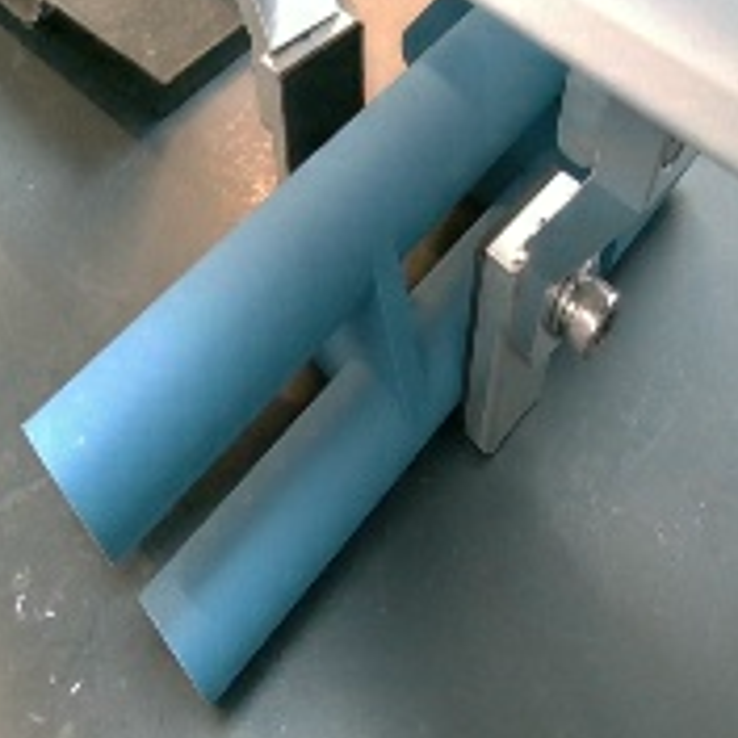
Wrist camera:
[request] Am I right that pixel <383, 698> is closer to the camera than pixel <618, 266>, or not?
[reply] yes
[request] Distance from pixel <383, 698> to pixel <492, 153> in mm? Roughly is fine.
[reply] 75
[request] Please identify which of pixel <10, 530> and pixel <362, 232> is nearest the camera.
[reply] pixel <362, 232>
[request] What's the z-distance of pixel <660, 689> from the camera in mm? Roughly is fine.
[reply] 110
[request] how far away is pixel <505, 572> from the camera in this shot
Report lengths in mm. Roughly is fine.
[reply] 123
